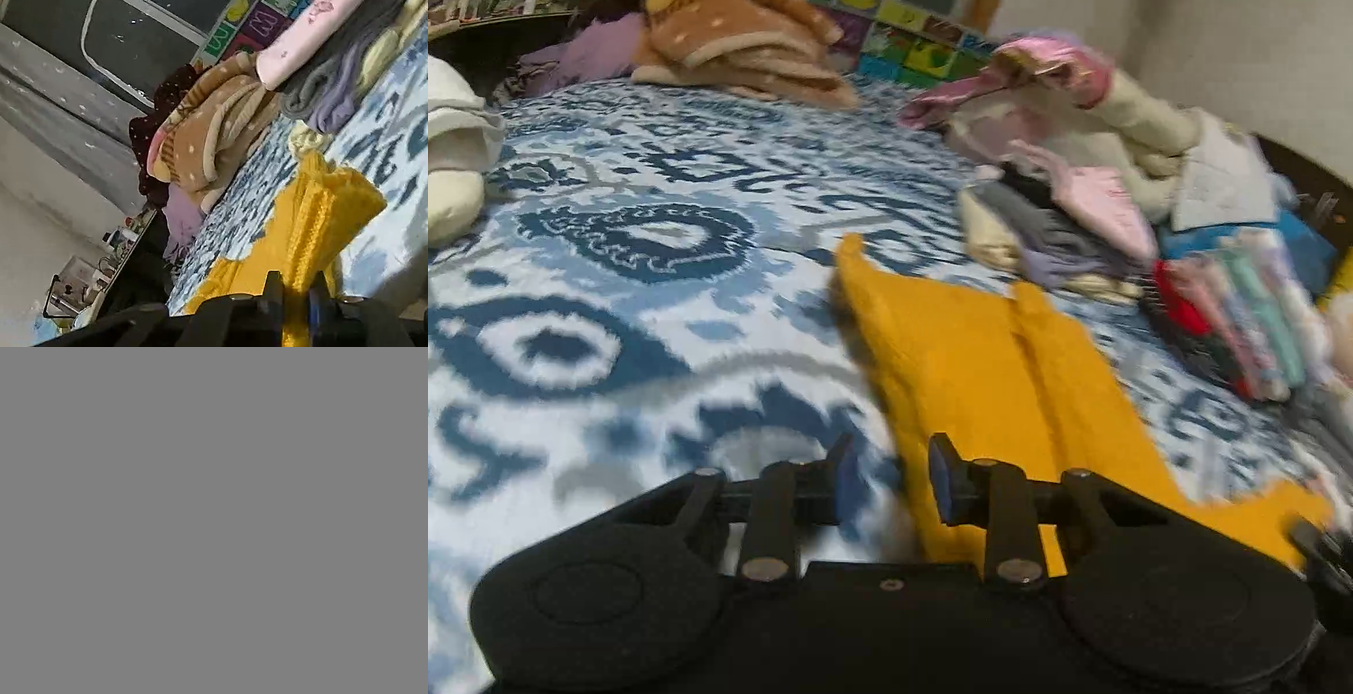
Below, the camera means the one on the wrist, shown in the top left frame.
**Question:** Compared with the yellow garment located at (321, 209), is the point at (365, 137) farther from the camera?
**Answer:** Yes.

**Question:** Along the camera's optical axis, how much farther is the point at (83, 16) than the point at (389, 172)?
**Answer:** 66.7 inches.

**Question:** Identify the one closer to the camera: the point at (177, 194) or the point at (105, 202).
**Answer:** The point at (177, 194).

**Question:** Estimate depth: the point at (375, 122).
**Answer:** 14.8 inches.

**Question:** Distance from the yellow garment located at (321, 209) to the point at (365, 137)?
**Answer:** 11.5 inches.

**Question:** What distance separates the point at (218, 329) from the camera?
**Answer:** 3.2 inches.

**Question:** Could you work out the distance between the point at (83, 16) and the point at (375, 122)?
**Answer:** 77.7 inches.

